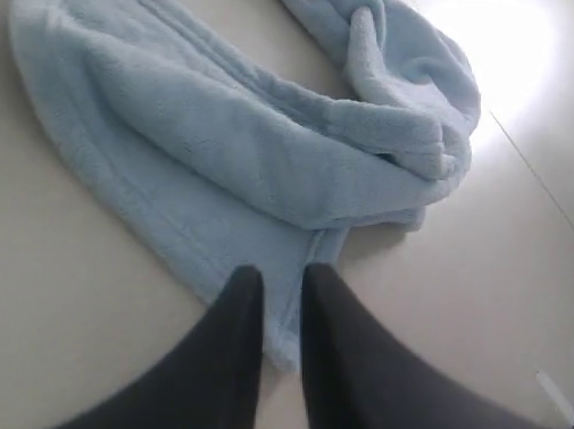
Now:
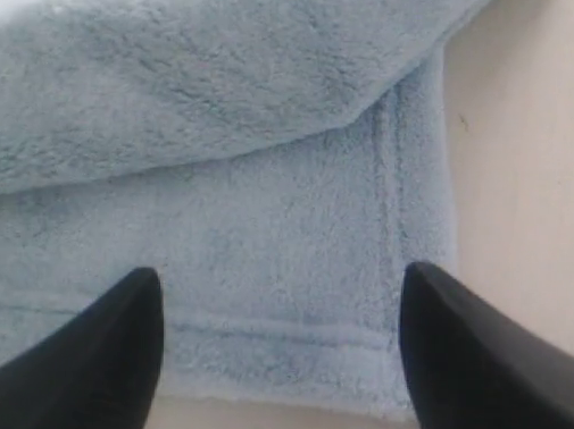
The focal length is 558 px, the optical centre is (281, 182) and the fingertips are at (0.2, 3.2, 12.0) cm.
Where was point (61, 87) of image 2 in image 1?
[232, 135]
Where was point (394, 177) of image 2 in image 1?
[309, 264]
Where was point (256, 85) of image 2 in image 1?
[296, 184]
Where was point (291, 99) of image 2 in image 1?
[299, 199]
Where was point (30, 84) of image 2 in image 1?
[220, 125]
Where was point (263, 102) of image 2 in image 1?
[292, 193]
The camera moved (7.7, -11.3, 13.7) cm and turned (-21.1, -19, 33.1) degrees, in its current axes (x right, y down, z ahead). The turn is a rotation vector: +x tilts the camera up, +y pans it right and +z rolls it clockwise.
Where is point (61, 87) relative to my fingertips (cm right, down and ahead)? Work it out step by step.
Match in image 1: (232, 135)
Lens distortion: small
Without the rotation = (232, 135) rotated by (21.1, 19, -33.1) degrees = (331, -97)
Disparity in x = 331 − 61 = 270 px
Pixels from centre = 331 − 281 = 50 px
Depth = (focal length × move right − pixels from centre × move ahead) ÷ disparity = (558 × 7.7 − 50 × 13.7) ÷ 270 = (4296.6 − 685) ÷ 270 = 3611.6 ÷ 270 = 13.4 cm
Right of the camera = (x − centre x) × depth ÷ focal length = (61 − 281) × 13.4 ÷ 558 = -5.3 cm
Down from the camera = (y − centre y) × depth ÷ focal length = (87 − 182) × 13.4 ÷ 558 = -2.3 cm
From the fingertips = (right, down, depth) − fingertips = (-5.3, -2.3, 13.4) − (0.2, 3.2, 12.0) = (-5.5, -5.5, 1.4) cm
Between the fingers? no
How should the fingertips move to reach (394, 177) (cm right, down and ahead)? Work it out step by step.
Match in image 1: (309, 264)
Lens distortion: small
Without the rotation = (309, 264) rotated by (21.1, 19, -33.1) degrees = (482, -26)
Disparity in y = -26 − 177 = -203 px
Pixels from centre = -26 − 182 = -208 px
Depth = (focal length × move down − pixels from centre × move ahead) ÷ disparity = (558 × (-11.3) − (-208) × 13.7) ÷ (-203) = (-6305.4 − (-2849.6)) ÷ (-203) = -3455.8 ÷ (-203) = 17.0 cm
Right of the camera = (x − centre x) × depth ÷ focal length = (394 − 281) × 17.0 ÷ 558 = 3.4 cm
Down from the camera = (y − centre y) × depth ÷ focal length = (177 − 182) × 17.0 ÷ 558 = -0.2 cm
From the fingertips = (right, down, depth) − fingertips = (3.4, -0.2, 17.0) − (0.2, 3.2, 12.0) = (3.2, -3.4, 5.0) cm
Between the fingers? no
